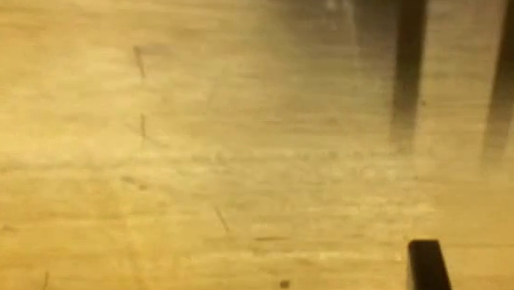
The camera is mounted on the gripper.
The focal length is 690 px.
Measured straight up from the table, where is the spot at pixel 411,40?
around 0.000 metres

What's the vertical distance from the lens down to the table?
around 0.180 metres

